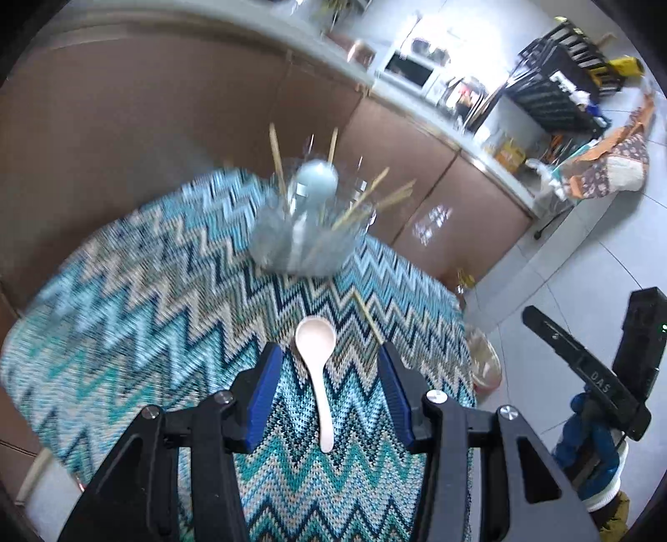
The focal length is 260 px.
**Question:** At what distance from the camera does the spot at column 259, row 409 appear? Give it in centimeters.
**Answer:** 7.8 cm

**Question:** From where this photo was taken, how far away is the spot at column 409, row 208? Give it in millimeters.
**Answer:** 1050 mm

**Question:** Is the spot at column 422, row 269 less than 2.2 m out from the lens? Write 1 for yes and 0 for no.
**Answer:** 1

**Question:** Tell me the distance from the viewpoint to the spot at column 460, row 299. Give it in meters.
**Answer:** 1.055 m

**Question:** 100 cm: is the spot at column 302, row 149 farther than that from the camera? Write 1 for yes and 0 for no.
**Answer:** 0

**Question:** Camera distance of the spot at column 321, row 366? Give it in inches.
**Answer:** 10.9 in

